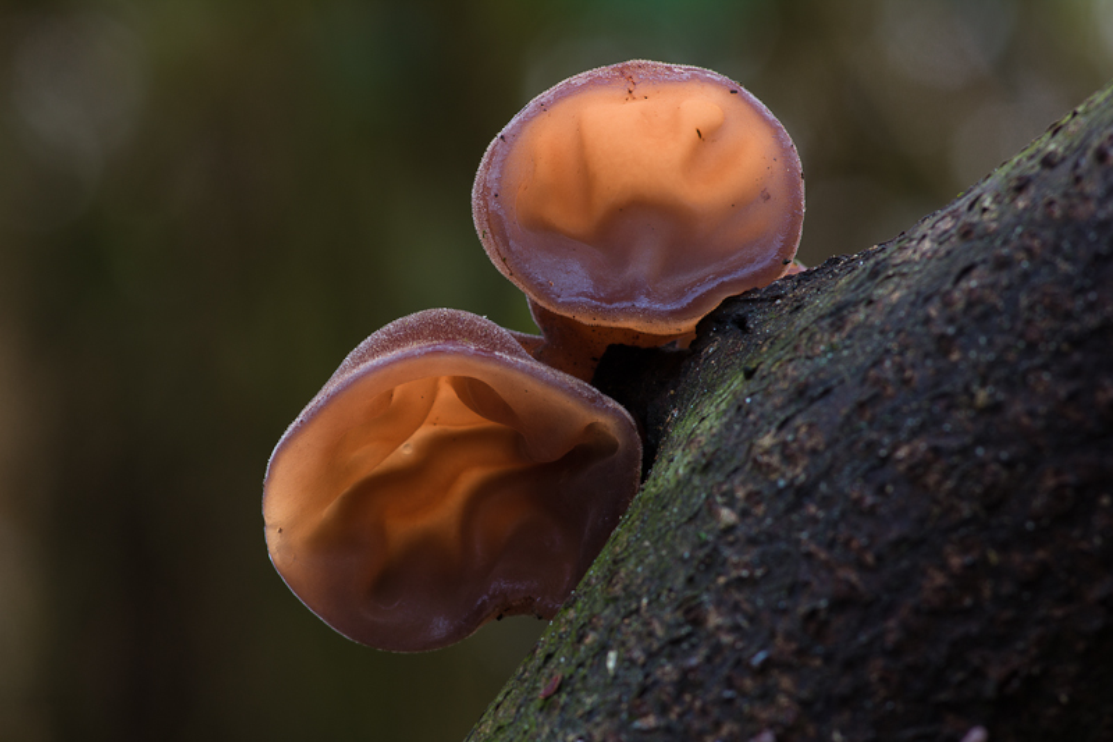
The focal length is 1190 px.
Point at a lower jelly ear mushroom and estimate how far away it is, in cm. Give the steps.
Pixel: (444, 485)
Endpoints: (269, 549), (628, 415)
Size in pixels = sqrt((628 - 269)**2 + (549 - 415)**2) = 383 px
Physical size ~ 3.7 cm
Distance = focal length * physical size / size in pixels = 1190 * 3.7 / 383 = 11.5 cm
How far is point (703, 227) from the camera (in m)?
0.117
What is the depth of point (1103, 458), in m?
0.075
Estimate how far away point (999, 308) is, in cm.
7.9
